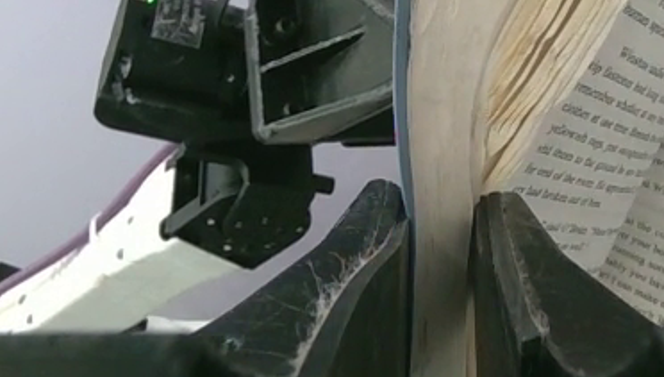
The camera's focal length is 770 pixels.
Q1. How far does the camera sit from point (209,20)?
A1. 13.8 inches

Q2. Please tell me whether point (359,242) or point (218,247) is farther from the camera.
A2. Point (218,247)

Q3. Which is closer: point (384,49), point (59,124)?
A3. Point (384,49)

Q4. How far off is point (498,54) from whoever took this picture?
A4. 5.1 inches

